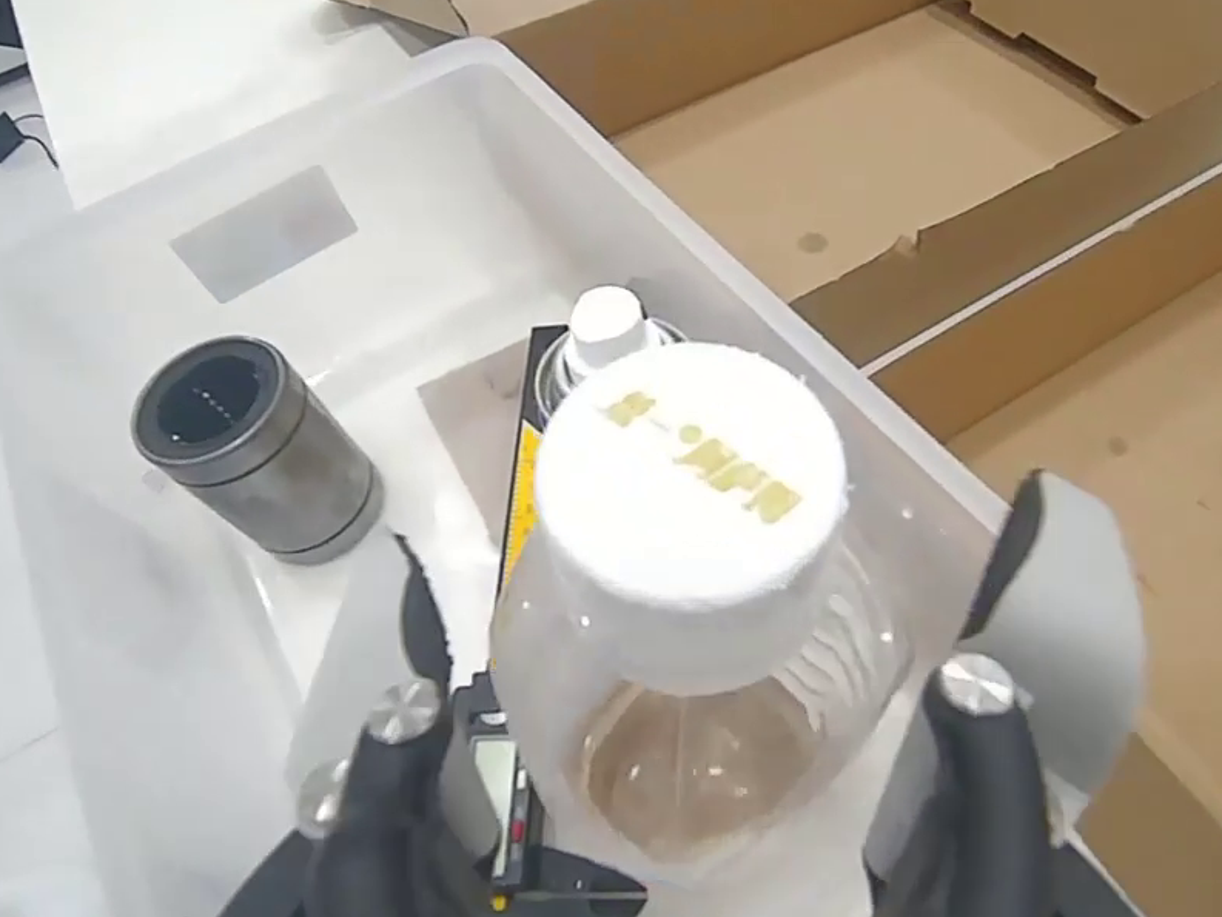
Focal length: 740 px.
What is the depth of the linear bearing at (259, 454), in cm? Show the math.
Real size ~ 5.0 cm
Opposite edges: (213, 511), (311, 392)
Size in the image = sqrt((311 - 213)**2 + (511 - 392)**2) = 154 px
Distance = focal length * real size / size in the image = 740 * 5.0 / 154 = 24.0 cm
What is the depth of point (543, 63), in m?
0.353
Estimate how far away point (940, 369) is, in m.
0.245
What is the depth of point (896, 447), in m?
0.178
